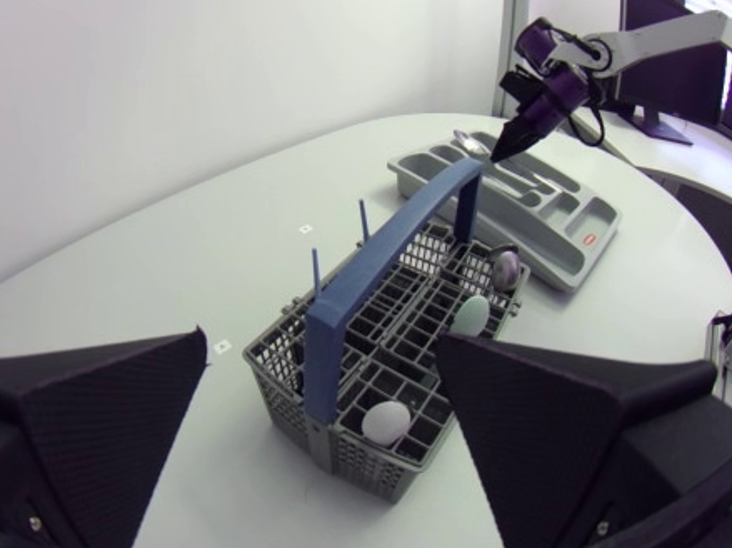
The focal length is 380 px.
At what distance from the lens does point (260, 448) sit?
31.4 cm

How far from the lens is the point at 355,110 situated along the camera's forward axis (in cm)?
89.0

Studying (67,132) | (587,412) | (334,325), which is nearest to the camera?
(587,412)

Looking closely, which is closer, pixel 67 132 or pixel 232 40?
pixel 67 132

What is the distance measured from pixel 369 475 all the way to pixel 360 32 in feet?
2.890

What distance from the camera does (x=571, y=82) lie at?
0.405m

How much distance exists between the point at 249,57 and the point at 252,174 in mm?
232

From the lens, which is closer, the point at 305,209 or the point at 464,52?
the point at 305,209

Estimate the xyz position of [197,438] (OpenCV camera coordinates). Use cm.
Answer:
(-15.5, 16.2, 31.3)

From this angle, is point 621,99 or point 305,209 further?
point 621,99

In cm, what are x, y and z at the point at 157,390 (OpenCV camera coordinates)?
(-4.6, 2.7, 7.3)

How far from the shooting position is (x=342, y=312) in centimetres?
17.0

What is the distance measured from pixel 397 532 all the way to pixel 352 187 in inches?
21.37

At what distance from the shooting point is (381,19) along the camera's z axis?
0.782 m

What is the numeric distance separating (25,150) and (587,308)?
0.860 m

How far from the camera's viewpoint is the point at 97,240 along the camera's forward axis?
521 millimetres

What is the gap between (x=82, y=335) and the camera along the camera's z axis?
0.382 metres

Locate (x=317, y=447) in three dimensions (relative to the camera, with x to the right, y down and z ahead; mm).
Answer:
(-33, 130, 260)

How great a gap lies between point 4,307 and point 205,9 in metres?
0.610

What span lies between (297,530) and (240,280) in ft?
1.047

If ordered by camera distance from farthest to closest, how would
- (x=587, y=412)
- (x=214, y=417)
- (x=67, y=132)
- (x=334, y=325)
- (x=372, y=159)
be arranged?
(x=372, y=159) > (x=67, y=132) > (x=214, y=417) > (x=334, y=325) > (x=587, y=412)

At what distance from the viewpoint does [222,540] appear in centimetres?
24.4

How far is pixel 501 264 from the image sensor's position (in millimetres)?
298
